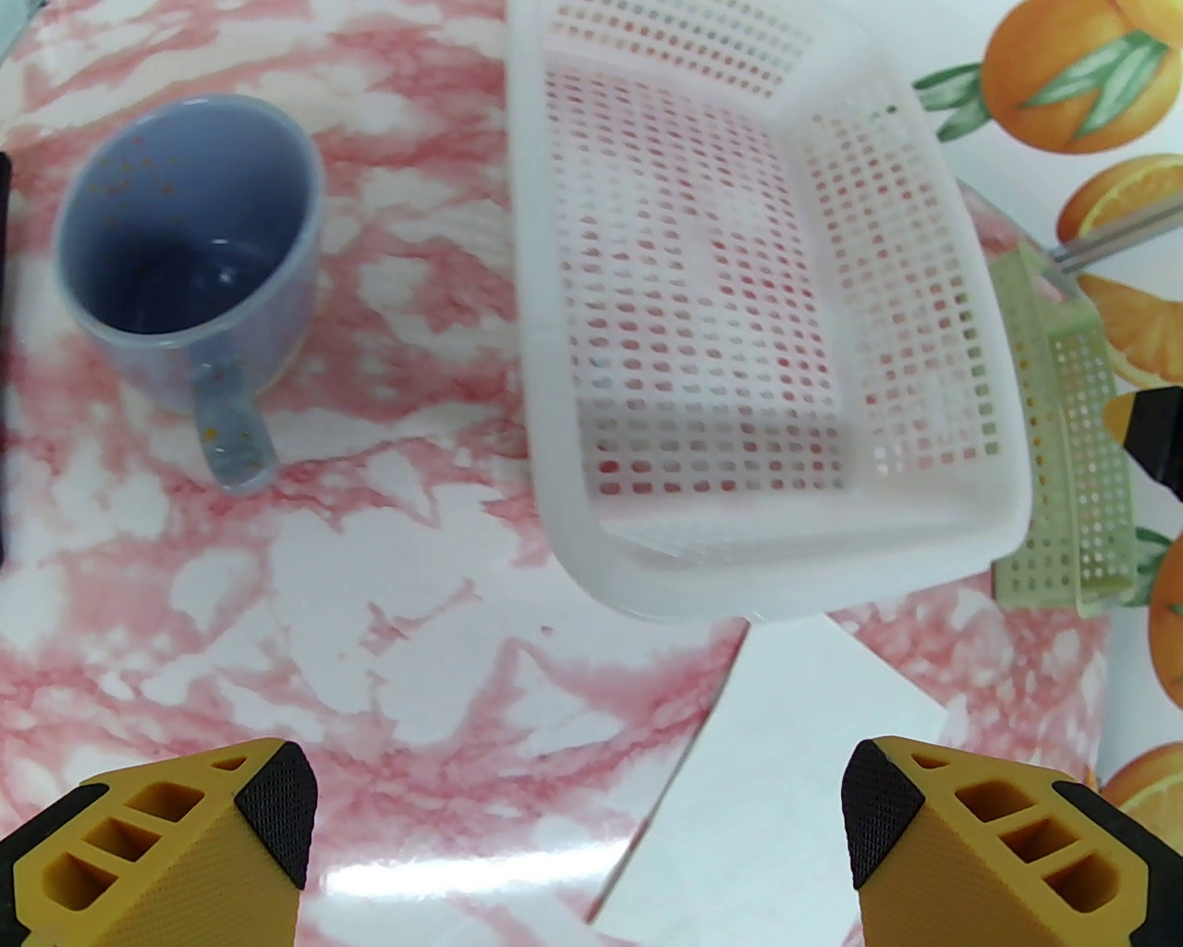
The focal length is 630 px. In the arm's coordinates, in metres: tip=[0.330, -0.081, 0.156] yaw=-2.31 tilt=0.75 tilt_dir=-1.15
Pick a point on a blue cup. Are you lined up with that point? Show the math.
Blue cup: at (184, 241)
Spot straight below the gripper: (408, 667)
Offset right in the picture ≈ -0.109 m
Offset up in the picture ≈ 0.161 m
Picture right, in the arm's axes = (cos(yaw), sin(yaw)) = (cos(-2.31), sin(-2.31)) = (-0.674, -0.739)
Picture up, in the arm's axes = (-sin(yaw), cos(yaw)) = (0.739, -0.674)
Move = offset right * picture right + offset up * picture up = -0.109 * (-0.674, -0.739) + 0.161 * (0.739, -0.674) = (0.192, -0.028) m
New position = tip + move = (0.330, -0.081) + (0.192, -0.028) = (0.522, -0.109) m
Distance to move = sqrt(0.192^2 + (-0.028)^2) = 0.194 m
Lined up (within 0.02 m)? 0.194 >= 0.02, so no
